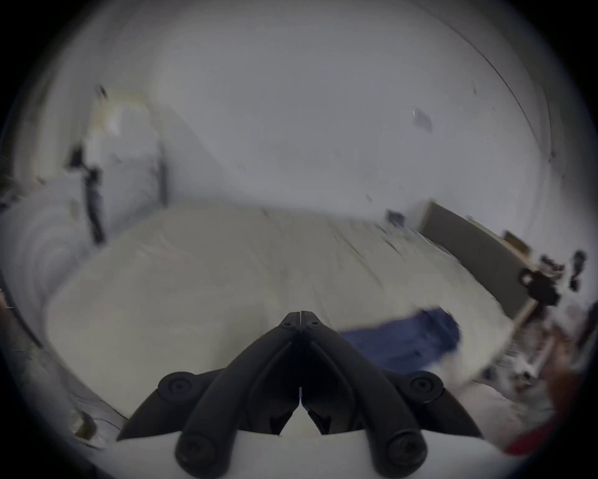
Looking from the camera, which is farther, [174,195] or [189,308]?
[174,195]

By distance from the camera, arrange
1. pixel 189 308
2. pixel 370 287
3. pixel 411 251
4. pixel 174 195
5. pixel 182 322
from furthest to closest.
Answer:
pixel 174 195 > pixel 411 251 > pixel 370 287 > pixel 189 308 > pixel 182 322

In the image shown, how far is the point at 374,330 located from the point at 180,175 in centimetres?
149.3

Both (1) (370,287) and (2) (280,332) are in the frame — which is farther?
(1) (370,287)

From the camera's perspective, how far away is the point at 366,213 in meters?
1.336

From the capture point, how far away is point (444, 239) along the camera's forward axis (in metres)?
1.054

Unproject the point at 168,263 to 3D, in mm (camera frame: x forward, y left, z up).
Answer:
(482, 433, -77)

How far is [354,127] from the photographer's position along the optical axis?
1036 millimetres

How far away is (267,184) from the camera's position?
118.9 cm

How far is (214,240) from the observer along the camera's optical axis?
0.655m

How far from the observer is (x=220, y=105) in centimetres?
90.9

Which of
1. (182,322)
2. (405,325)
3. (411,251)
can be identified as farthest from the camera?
(411,251)

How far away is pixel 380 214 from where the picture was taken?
1346 mm

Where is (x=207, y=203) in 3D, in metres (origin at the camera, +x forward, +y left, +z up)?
(1.022, 0.582, 0.234)

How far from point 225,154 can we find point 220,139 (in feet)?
0.379

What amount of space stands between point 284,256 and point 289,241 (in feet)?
0.415

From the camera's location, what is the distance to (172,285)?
1.346 ft

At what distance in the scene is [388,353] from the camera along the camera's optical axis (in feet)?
1.146

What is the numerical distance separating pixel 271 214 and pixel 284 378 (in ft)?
3.259

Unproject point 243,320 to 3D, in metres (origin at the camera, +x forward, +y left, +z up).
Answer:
(0.381, 0.133, -0.190)

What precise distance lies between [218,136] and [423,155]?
5.206 feet

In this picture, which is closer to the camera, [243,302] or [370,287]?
[243,302]

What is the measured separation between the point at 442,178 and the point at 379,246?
1115mm
